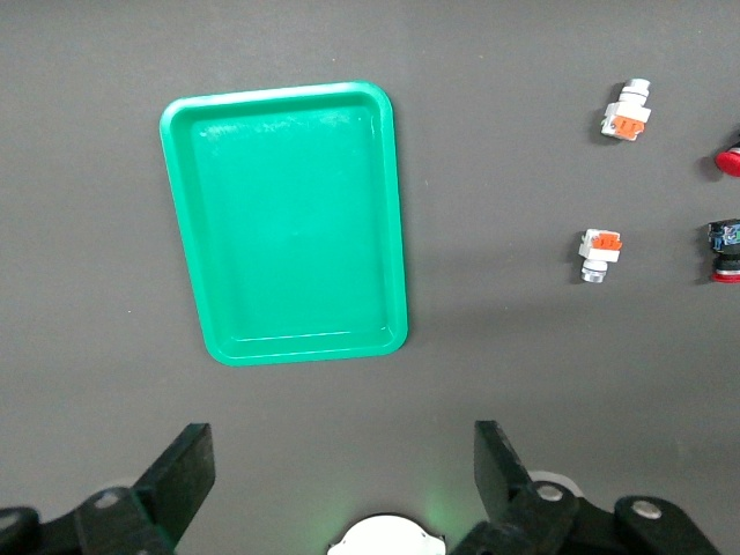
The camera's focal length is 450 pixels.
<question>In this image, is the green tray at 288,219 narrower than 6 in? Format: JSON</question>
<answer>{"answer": false}</answer>
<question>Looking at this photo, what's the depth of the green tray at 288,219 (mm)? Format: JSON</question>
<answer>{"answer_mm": 561}</answer>
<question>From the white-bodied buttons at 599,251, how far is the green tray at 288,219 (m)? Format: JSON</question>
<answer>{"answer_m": 0.385}</answer>
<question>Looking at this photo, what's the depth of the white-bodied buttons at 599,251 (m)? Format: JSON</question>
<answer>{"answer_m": 0.544}</answer>
